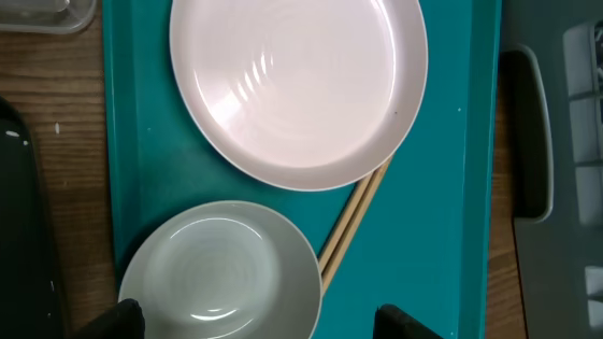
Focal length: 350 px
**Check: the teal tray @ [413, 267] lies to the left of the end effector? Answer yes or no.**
no

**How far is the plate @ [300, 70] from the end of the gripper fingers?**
about 20cm

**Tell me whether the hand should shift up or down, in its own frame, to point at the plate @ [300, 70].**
up

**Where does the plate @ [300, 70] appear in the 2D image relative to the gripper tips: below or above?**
above

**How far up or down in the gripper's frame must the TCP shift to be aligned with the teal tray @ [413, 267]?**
down: 11cm

